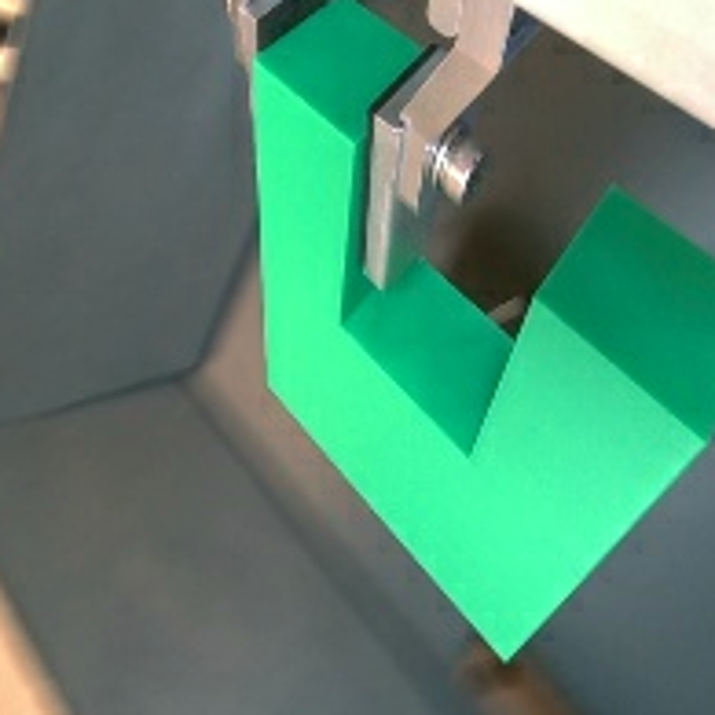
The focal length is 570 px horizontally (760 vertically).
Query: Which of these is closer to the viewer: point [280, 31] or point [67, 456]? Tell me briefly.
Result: Looks like point [280, 31].
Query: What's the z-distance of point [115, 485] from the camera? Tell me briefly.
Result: About 49.1 cm.
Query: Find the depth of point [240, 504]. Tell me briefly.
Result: Around 49.7 cm.
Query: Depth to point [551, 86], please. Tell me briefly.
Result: Its depth is about 39.2 cm.
